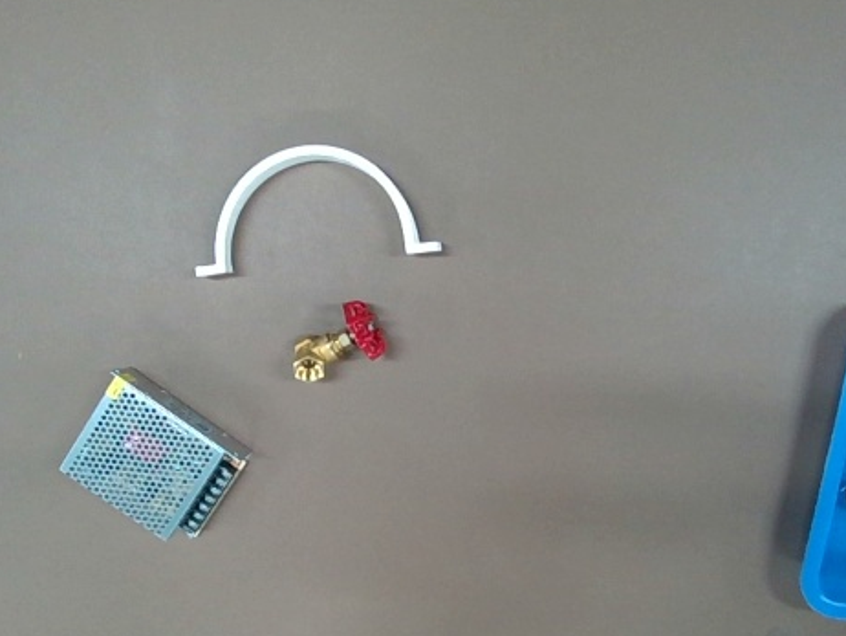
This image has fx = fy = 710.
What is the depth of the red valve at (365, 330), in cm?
56.8
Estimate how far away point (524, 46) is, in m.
0.552
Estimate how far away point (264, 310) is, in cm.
60.1
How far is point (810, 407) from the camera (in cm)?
59.0
